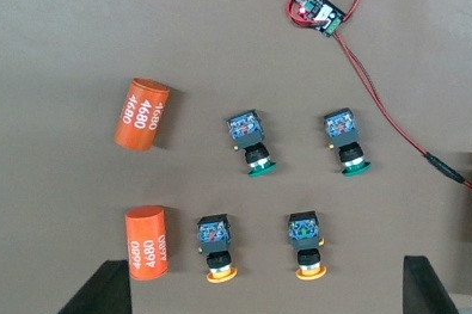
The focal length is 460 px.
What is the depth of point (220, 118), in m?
0.588
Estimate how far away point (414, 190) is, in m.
0.589
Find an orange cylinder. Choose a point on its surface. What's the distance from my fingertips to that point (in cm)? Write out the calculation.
Where the fingertips would meet: at (269, 268), depth ≈ 16.4 cm
Orange cylinder: at (147, 94), depth ≈ 54.4 cm
Ahead = object depth - fingertip depth = 54.4 - 16.4 = 38.0 cm
Right of the fingertips ≈ -16.8 cm
Down from the fingertips ≈ -6.1 cm
Distance = sqrt(ahead^2 + right^2 + down^2) = sqrt(38.0^2 + (-16.8)^2 + (-6.1)^2) = 42.0 cm
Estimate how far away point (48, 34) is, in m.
0.580
